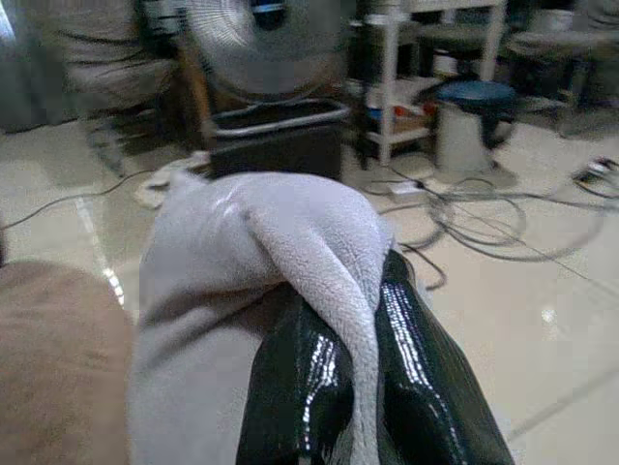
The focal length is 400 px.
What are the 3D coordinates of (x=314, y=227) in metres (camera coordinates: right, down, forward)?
(0.000, -0.001, 0.078)

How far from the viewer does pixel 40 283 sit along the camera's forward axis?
1.607ft

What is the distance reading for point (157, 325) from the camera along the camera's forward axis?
0.123 m

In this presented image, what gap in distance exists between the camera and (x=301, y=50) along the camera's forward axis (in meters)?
1.015

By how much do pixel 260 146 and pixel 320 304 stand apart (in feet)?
3.175

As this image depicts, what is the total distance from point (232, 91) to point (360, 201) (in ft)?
3.385

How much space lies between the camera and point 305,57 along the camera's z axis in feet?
3.369

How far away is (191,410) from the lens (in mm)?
106

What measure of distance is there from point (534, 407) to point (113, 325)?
2.337ft

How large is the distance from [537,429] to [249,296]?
77.2 cm

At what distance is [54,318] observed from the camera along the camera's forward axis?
41.6 centimetres

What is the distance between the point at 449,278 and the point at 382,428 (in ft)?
3.219

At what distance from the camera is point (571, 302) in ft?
2.972

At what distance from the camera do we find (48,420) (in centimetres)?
30.9

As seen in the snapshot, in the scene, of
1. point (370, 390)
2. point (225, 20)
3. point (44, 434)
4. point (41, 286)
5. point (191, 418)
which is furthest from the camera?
point (225, 20)

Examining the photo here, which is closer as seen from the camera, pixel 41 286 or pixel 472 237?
pixel 41 286

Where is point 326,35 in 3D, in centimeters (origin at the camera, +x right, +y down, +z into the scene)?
(3.3, -51.1, 102.3)

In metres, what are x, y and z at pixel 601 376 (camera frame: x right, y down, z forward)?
(0.555, 0.277, 0.766)

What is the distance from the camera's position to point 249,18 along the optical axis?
3.058 feet

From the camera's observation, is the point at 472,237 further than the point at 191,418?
Yes

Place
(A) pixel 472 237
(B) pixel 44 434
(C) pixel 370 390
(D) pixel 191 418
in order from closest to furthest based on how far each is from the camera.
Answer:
(C) pixel 370 390
(D) pixel 191 418
(B) pixel 44 434
(A) pixel 472 237

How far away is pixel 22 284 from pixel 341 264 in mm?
557

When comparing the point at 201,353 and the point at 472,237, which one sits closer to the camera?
the point at 201,353
